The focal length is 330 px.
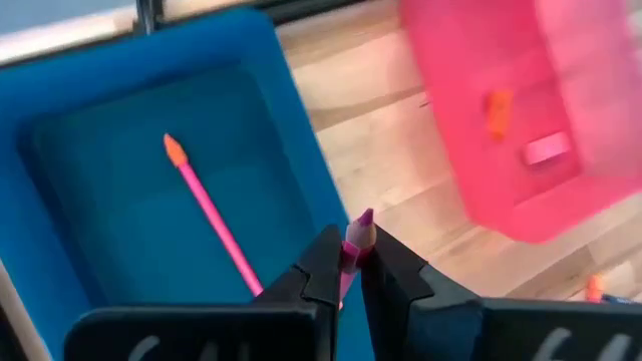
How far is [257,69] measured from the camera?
26.6 cm

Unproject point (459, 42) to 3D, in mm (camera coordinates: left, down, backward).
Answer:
(-137, -141, -323)

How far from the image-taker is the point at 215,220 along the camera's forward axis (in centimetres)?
25.6

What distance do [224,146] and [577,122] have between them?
1.239ft

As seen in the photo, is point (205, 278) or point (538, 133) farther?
point (538, 133)

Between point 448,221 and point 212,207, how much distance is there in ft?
0.72

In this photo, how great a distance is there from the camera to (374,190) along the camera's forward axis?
29.8 centimetres

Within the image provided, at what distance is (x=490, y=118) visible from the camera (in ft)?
1.07

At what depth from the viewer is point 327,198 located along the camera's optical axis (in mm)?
243

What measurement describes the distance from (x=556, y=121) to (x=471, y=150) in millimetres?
118

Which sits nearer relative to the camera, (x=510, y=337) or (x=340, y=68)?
(x=510, y=337)

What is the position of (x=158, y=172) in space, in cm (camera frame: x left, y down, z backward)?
(12.6, -0.8, -24.7)

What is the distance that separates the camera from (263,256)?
10.60 inches

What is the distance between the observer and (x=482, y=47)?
1.082ft

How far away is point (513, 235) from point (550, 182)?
126 millimetres

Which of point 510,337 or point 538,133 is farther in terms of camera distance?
point 538,133

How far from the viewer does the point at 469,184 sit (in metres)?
0.31

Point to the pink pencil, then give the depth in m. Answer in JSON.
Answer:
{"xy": [350, 254], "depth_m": 0.090}
